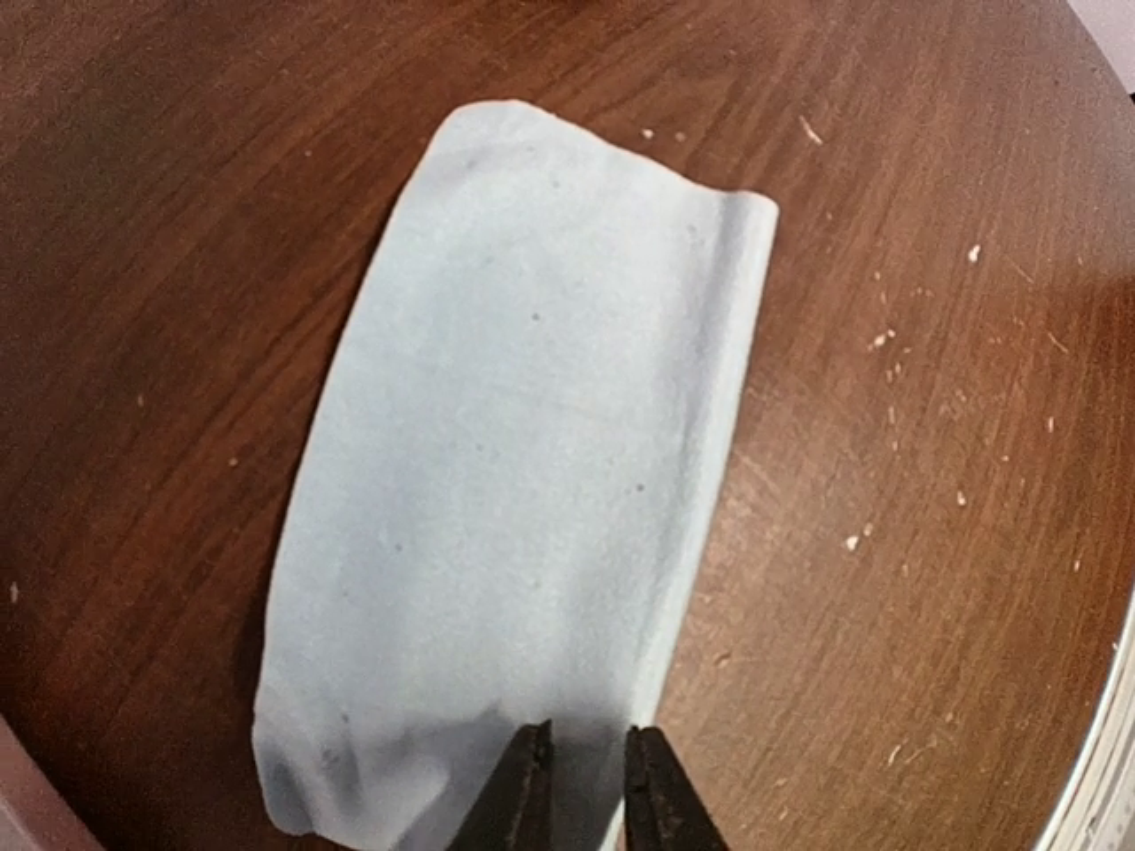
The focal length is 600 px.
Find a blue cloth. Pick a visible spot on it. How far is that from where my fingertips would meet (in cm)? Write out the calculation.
Where the fingertips would meet: pixel (589, 752), depth ≈ 9.3 cm
Blue cloth: pixel (531, 444), depth ≈ 9.9 cm
Ahead = object depth − fingertip depth = 9.9 − 9.3 = 0.6 cm
Right of the fingertips ≈ -1.0 cm
Down from the fingertips ≈ -5.3 cm
Total distance = √(ahead² + right² + down²) = √(0.6² + (-1.0)² + (-5.3)²) = 5.4 cm
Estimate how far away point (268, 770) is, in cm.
7.8
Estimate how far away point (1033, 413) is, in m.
0.155
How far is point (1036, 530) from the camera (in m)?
0.152
